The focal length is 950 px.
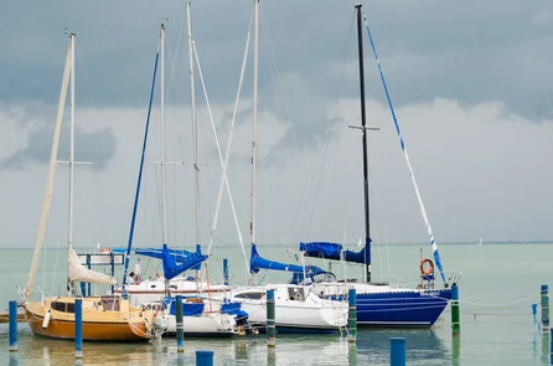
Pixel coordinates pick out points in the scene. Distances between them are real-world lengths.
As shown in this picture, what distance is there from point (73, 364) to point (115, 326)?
468cm

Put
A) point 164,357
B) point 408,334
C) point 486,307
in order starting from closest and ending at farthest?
point 164,357 → point 408,334 → point 486,307

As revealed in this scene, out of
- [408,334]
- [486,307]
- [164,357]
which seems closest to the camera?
[164,357]

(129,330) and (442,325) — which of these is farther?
(442,325)

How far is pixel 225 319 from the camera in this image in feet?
140

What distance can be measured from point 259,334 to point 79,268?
9.05 metres

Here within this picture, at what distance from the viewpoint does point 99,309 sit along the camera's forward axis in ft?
137

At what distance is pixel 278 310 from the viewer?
44.1m

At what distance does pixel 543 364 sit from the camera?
121 ft

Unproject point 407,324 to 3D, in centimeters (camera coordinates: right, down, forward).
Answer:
(652, 705, 4717)

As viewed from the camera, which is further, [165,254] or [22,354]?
[165,254]

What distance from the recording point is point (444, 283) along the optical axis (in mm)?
46028

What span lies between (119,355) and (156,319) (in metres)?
4.17

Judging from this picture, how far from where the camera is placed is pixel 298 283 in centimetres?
5296

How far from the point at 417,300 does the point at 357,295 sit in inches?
117

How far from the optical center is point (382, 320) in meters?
46.6

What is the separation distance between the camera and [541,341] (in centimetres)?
4382

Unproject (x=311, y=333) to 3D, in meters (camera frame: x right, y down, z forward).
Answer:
(1.66, 7.06, 44.57)

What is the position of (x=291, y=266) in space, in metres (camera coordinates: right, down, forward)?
(0.81, 4.37, 49.79)

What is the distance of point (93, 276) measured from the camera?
4500 cm

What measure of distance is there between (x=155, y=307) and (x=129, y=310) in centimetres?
339

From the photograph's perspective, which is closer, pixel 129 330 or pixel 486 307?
pixel 129 330

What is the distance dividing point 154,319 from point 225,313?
125 inches
